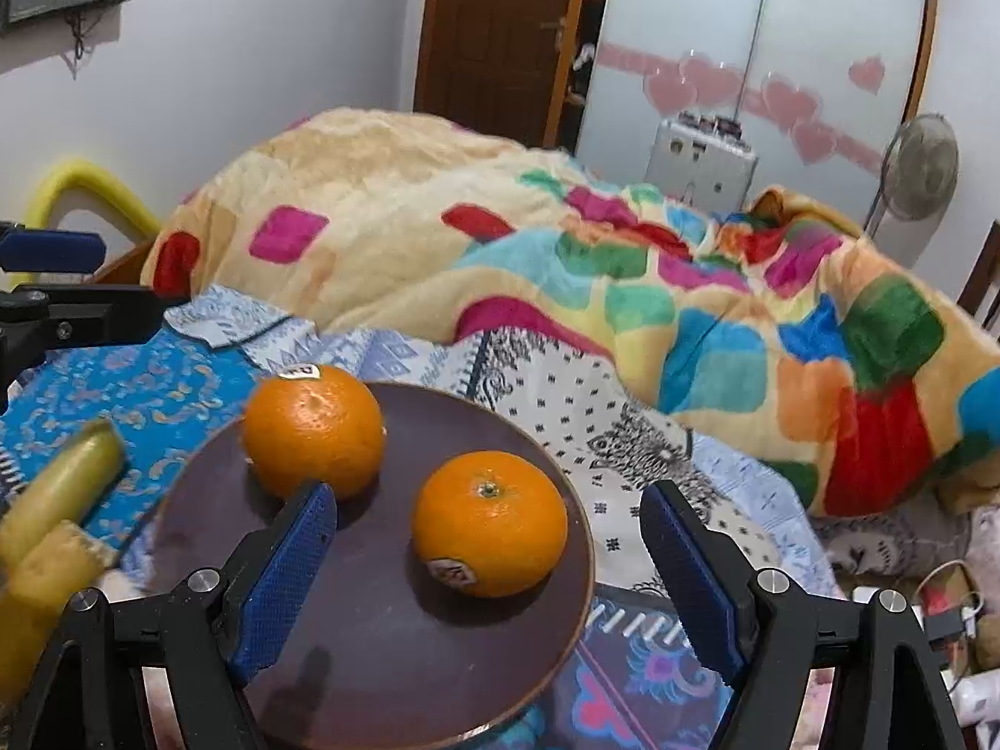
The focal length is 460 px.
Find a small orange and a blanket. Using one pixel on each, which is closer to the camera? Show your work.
Small orange: pixel (492, 520), depth: about 16.1 cm
Blanket: pixel (769, 328), depth: about 47.7 cm
Depths: 16.1 < 47.7
Closer to the camera: small orange
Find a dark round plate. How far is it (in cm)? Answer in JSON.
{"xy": [392, 665], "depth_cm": 14.9}
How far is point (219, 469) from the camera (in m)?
0.201
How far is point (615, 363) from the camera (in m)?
0.413
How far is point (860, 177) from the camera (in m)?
1.344
